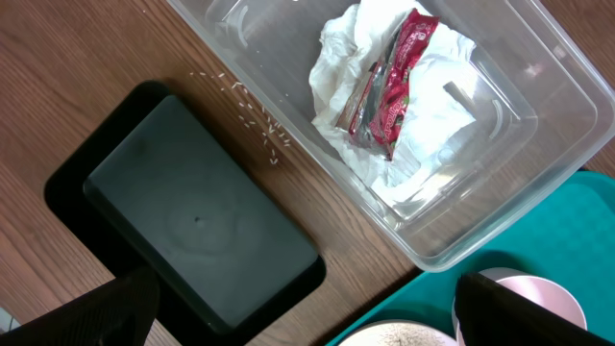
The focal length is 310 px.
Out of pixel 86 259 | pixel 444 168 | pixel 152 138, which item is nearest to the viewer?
pixel 444 168

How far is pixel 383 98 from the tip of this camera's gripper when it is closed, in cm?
20.7

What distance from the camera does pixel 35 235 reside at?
37.9cm

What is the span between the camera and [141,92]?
0.32 meters

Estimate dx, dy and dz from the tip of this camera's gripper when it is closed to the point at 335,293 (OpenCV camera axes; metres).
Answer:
(0.032, 0.106, 0.269)

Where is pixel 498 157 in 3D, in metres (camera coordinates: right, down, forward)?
(0.198, -0.018, 0.325)

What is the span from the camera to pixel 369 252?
35.5 centimetres

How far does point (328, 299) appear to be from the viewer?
0.37 m

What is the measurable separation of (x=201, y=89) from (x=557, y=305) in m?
0.43

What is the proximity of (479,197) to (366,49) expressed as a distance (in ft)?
0.64

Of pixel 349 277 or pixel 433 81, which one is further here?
pixel 349 277

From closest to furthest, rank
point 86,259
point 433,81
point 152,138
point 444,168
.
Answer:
1. point 433,81
2. point 444,168
3. point 152,138
4. point 86,259

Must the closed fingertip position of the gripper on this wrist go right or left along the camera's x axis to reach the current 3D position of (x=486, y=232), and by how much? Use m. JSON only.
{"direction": "right", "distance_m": 0.139}

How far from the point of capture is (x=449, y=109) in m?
0.31

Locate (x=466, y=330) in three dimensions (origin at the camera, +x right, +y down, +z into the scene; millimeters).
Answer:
(45, 45, 90)

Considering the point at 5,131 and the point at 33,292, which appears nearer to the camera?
the point at 5,131

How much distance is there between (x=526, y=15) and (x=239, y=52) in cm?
25.1

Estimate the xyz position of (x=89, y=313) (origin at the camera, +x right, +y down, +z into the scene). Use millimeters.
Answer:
(-47, 30, 66)

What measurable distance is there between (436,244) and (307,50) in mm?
252

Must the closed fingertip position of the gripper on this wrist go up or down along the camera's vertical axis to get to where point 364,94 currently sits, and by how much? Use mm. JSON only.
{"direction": "up", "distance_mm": 101}

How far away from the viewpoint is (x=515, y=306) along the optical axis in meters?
0.07

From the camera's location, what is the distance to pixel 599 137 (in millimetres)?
223

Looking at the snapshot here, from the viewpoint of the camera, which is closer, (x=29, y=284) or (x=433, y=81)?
(x=433, y=81)

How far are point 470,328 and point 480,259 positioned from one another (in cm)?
29.9

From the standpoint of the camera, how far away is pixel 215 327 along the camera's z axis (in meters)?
0.38

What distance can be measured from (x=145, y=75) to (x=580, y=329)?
394 mm

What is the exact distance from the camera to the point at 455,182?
0.33 m
